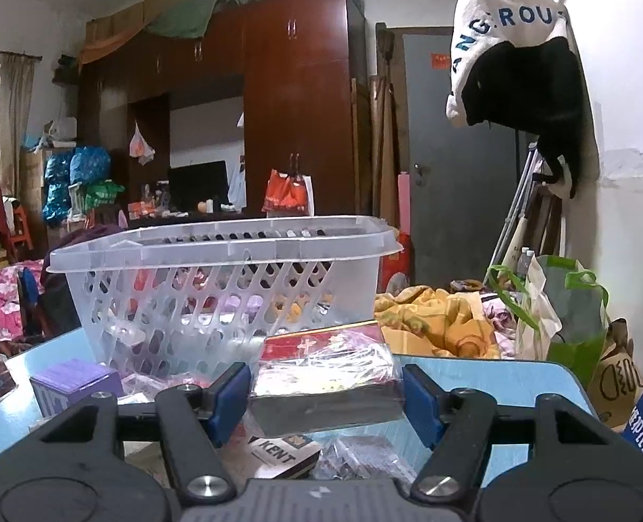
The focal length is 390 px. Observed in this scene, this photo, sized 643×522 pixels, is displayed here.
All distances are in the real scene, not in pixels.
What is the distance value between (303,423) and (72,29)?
16.054ft

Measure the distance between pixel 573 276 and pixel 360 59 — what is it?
7.977 feet

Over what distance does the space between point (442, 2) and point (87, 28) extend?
132.73 inches

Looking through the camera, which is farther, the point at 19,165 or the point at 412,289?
the point at 19,165

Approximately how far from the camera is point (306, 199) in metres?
2.538

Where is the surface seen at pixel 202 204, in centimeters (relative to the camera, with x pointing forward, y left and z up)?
(300.7, 94.6, 45.6)

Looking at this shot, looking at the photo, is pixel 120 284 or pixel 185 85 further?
pixel 185 85

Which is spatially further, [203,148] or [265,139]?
[203,148]

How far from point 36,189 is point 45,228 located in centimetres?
39.6

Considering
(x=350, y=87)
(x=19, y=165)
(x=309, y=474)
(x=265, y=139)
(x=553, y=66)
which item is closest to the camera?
(x=309, y=474)

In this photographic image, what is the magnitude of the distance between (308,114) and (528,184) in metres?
1.483

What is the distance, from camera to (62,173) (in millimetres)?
2904

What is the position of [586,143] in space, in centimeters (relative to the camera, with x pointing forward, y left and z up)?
(106.8, -89.2, 40.8)

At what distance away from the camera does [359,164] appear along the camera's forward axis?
8.345 ft

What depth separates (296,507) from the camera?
0.051 m

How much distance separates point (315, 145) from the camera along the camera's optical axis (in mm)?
2521

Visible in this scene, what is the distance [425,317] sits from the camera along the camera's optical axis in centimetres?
105.9

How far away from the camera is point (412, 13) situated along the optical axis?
2624 mm

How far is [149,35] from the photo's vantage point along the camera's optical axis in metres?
2.761

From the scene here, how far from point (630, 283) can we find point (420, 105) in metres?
2.115

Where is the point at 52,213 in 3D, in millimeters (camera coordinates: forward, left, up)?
(2842, 2345, 438)

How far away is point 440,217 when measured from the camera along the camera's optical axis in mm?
2662

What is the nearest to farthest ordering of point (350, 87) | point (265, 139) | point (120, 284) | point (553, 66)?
point (120, 284)
point (553, 66)
point (350, 87)
point (265, 139)
